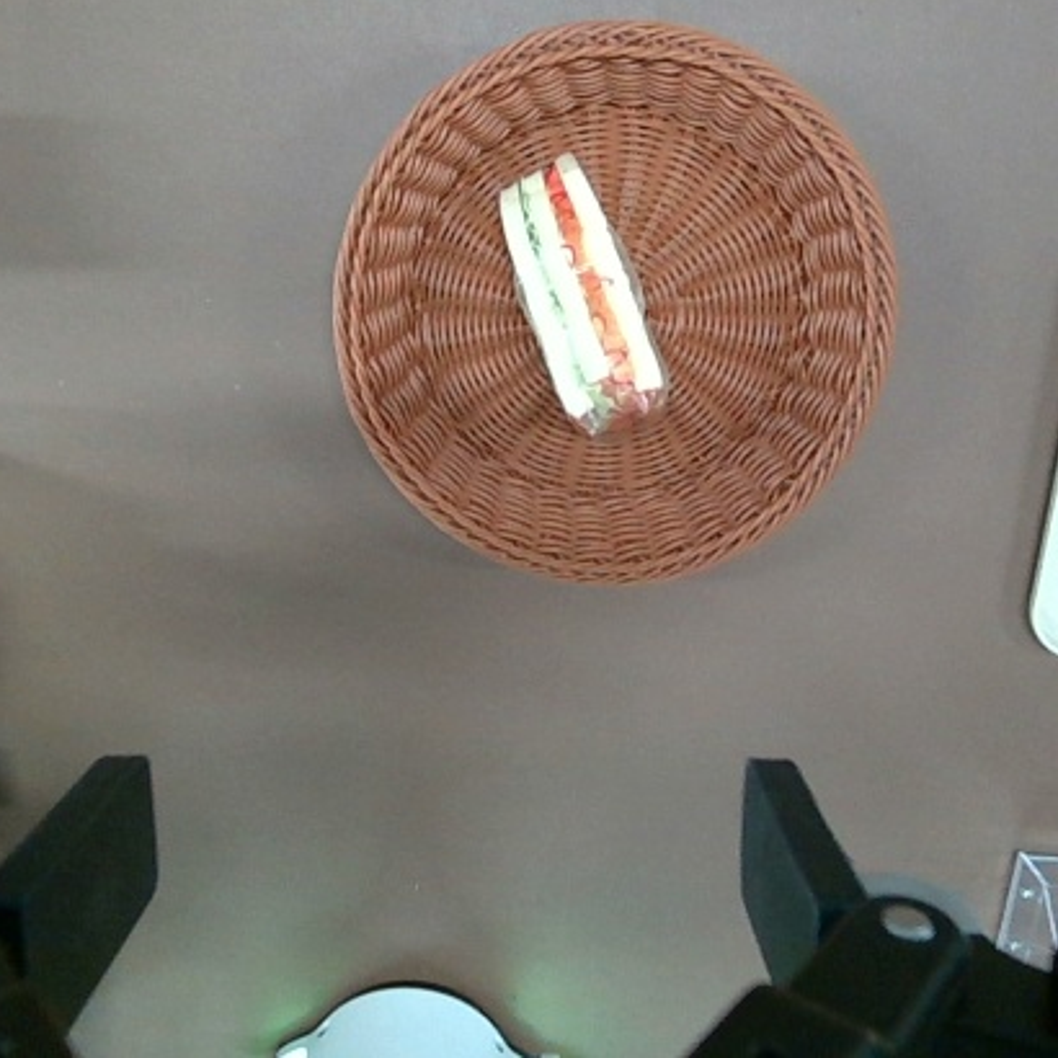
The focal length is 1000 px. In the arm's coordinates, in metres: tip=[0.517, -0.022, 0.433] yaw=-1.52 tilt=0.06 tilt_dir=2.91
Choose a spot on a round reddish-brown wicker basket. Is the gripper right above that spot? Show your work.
Round reddish-brown wicker basket: pixel (783, 414)
Where the gripper would land: (517, 378)
Offset right in the image ~ 0.150 m
Offset up in the image ~ -0.022 m
Image right, in the arm's axes = (cos(yaw), sin(yaw)) = (cos(-1.52), sin(-1.52)) = (0.051, -0.999)
Image up, in the arm's axes = (-sin(yaw), cos(yaw)) = (0.999, 0.051)
Move = offset right * image right + offset up * image up = 0.150 * (0.051, -0.999) + (-0.022) * (0.999, 0.051) = (-0.014, -0.151) m
Target = tip + move = (0.517, -0.022) + (-0.014, -0.151) = (0.503, -0.173) m
Length of the move = sqrt((-0.014)**2 + (-0.151)**2) = 0.152 m
Lined up (within 0.02 m)? 0.152 >= 0.02, so no
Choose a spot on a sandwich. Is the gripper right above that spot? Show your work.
Sandwich: pixel (581, 298)
Where the gripper would land: (517, 378)
Offset right in the image ~ 0.034 m
Offset up in the image ~ 0.051 m
Image right, in the arm's axes = (cos(yaw), sin(yaw)) = (cos(-1.52), sin(-1.52)) = (0.051, -0.999)
Image up, in the arm's axes = (-sin(yaw), cos(yaw)) = (0.999, 0.051)
Move = offset right * image right + offset up * image up = 0.034 * (0.051, -0.999) + 0.051 * (0.999, 0.051) = (0.053, -0.031) m
Target = tip + move = (0.517, -0.022) + (0.053, -0.031) = (0.570, -0.053) m
Length of the move = sqrt(0.053**2 + (-0.031)**2) = 0.061 m
Lined up (within 0.02 m)? 0.061 >= 0.02, so no
